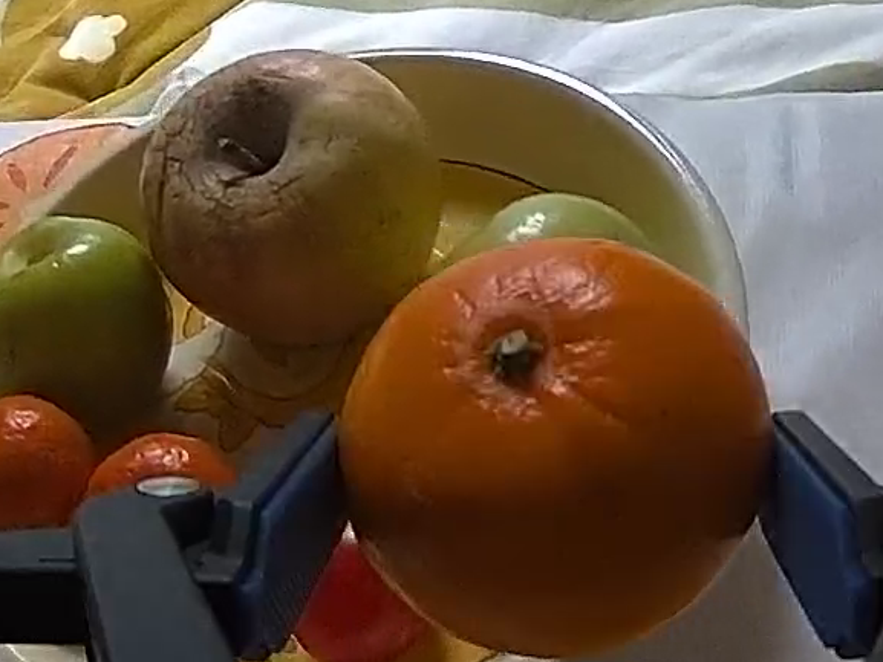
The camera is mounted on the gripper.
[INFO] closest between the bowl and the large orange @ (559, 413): The large orange
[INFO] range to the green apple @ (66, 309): 25 cm
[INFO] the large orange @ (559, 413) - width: 5 cm
